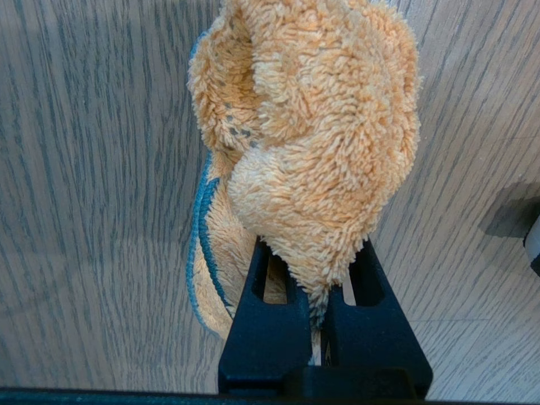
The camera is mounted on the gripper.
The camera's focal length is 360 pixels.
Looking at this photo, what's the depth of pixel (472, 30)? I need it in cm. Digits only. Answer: 13.7
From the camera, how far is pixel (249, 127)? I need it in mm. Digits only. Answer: 92
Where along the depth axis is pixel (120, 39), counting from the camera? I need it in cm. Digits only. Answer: 13.0
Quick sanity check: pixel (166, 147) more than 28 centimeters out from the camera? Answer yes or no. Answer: No.
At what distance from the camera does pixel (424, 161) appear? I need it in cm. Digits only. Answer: 16.6
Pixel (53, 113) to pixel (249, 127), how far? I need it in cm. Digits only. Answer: 9.5
